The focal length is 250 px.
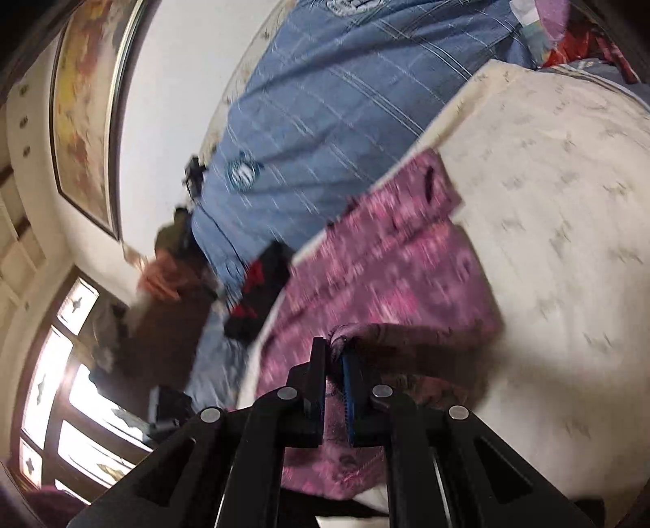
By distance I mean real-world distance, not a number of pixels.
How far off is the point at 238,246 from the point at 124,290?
6.789 feet

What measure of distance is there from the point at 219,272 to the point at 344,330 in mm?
852

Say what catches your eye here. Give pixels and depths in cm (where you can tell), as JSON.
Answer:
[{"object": "blue sheet", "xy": [325, 101], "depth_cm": 41.0}, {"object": "cream cloth", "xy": [569, 202]}]

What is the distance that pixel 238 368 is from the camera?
0.63 metres

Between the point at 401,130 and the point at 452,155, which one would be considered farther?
the point at 401,130

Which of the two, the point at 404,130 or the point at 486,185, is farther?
the point at 404,130

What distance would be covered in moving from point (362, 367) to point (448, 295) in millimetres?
102

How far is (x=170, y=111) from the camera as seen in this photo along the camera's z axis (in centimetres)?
66.9

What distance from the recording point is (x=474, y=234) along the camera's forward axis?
17.1 cm

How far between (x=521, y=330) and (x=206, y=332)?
0.93m

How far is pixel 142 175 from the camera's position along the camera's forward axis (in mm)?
904

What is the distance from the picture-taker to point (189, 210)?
91.7 centimetres

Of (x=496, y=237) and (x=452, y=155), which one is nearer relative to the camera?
(x=496, y=237)

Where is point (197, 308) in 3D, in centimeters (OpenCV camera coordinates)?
(-51.7, 13.1, 87.3)

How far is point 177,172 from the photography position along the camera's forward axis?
0.87 m

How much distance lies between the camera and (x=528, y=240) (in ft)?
0.41

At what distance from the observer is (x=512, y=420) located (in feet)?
0.30

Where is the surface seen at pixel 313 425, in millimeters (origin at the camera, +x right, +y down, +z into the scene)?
(-5, 48, 69)
